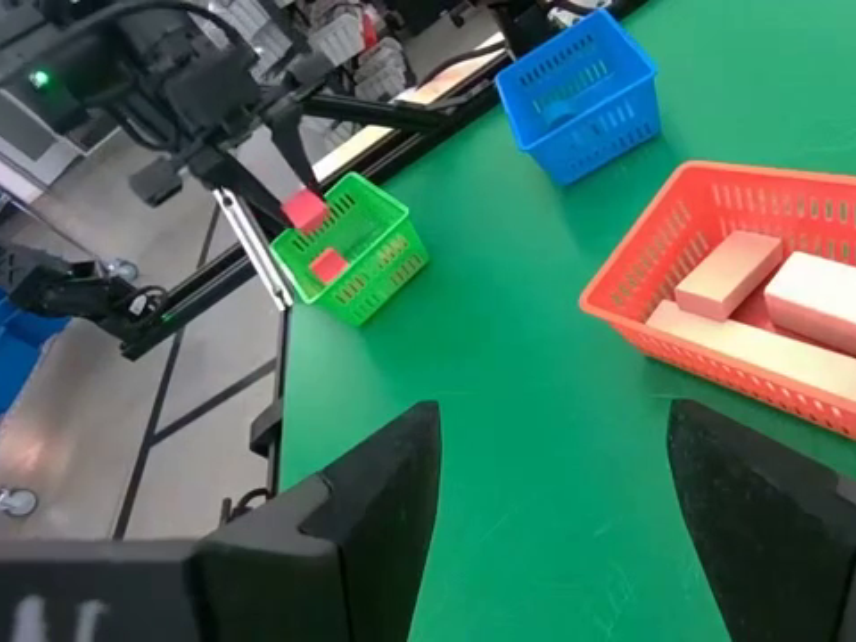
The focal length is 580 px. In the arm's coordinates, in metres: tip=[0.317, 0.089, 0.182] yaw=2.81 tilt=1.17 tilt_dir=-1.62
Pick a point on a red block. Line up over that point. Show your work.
Red block: at (305, 207)
Spot straight below the gripper: (782, 635)
Error right in the image ~ -0.252 m
Error up in the image ~ 0.335 m
Image right, in the arm's axes = (cos(yaw), sin(yaw)) = (cos(2.81), sin(2.81)) = (-0.946, 0.326)
Image up, in the arm's axes = (-sin(yaw), cos(yaw)) = (-0.326, -0.946)
Move = error right * image right + error up * image up = -0.252 * (-0.946, 0.326) + 0.335 * (-0.326, -0.946) = (0.129, -0.399) m
Goal = tip + move = (0.317, 0.089) + (0.129, -0.399) = (0.446, -0.310) m
Distance to move = sqrt(0.129**2 + (-0.399)**2) = 0.419 m
Lined up before moving (within 0.02 m)? 0.419 >= 0.02, so no
